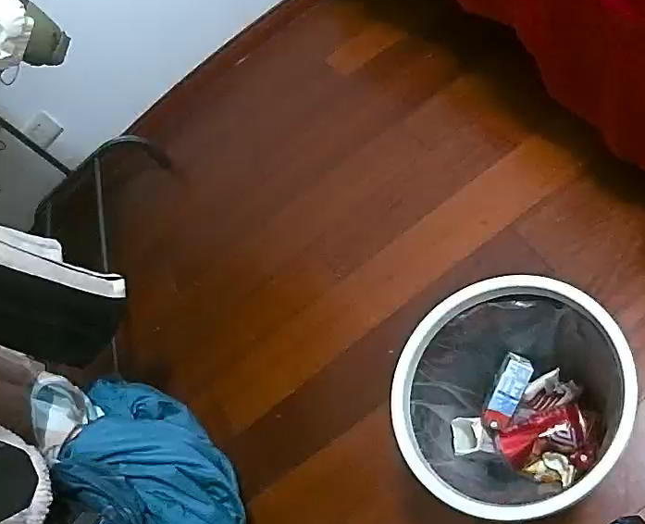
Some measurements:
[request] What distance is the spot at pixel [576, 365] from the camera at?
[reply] Looks like 58.8 centimeters.
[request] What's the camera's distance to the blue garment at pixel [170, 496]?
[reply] Looks like 70.7 centimeters.
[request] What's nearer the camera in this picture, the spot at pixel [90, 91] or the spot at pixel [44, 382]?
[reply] The spot at pixel [44, 382] is nearer the lens.
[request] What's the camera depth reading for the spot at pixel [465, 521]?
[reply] Roughly 68.2 centimeters.
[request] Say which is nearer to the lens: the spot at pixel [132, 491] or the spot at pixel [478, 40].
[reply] That would be the spot at pixel [132, 491].
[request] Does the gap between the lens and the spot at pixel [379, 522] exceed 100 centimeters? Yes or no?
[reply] No.
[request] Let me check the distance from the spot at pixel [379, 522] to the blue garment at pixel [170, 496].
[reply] That's roughly 29.4 centimeters.
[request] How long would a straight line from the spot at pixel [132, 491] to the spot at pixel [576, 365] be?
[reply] It comes to 57.9 centimeters.
